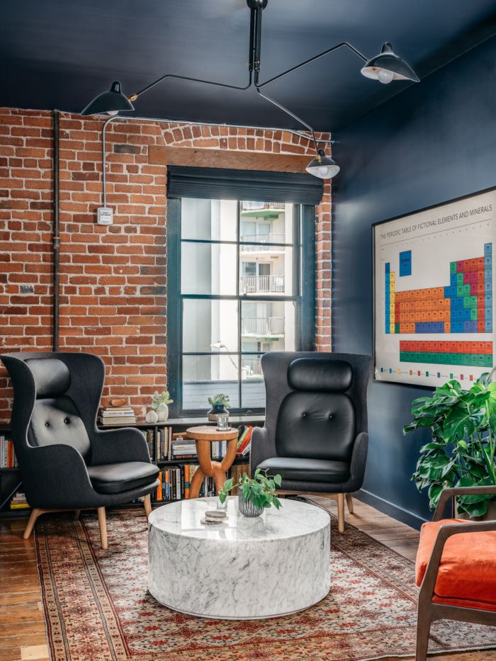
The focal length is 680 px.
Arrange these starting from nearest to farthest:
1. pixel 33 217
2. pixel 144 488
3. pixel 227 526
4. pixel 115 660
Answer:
pixel 115 660
pixel 227 526
pixel 144 488
pixel 33 217

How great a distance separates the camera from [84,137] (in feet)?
15.8

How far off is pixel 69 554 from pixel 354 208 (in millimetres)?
3050

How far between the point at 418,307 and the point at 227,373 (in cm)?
168

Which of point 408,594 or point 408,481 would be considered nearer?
point 408,594

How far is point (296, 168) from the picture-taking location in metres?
5.30

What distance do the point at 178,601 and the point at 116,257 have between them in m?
2.71

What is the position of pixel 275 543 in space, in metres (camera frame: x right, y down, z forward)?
(0.11, 0.88, 2.80)

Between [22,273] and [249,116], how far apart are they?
77.4 inches

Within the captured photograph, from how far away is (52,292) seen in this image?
475cm

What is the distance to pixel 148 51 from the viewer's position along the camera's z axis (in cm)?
372

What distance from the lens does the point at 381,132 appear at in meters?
4.61

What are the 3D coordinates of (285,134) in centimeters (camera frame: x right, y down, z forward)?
(29, -152, 527)

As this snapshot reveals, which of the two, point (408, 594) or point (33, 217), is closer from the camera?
point (408, 594)

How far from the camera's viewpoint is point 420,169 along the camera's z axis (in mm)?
4129

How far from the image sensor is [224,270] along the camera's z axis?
5250 millimetres

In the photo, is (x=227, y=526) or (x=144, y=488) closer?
(x=227, y=526)

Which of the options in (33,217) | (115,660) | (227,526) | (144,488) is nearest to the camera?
(115,660)

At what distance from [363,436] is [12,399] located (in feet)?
7.81

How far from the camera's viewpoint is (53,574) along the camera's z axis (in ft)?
11.0

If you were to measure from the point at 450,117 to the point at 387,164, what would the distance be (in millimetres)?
730

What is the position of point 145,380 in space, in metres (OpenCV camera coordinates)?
(-0.75, 0.37, 4.93)

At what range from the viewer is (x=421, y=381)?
4.14 metres
